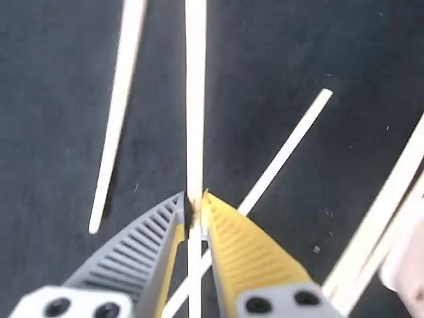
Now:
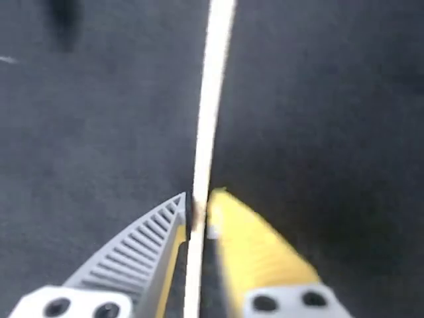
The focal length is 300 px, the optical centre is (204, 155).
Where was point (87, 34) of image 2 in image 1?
out of view
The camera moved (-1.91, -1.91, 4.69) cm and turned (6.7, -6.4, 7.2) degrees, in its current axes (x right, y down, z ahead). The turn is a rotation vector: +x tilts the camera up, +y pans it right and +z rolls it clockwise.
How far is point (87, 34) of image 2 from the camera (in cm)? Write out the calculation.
Same point in image 1: out of view, so can't triangulate
Depth by eye ≈ 10.7 cm
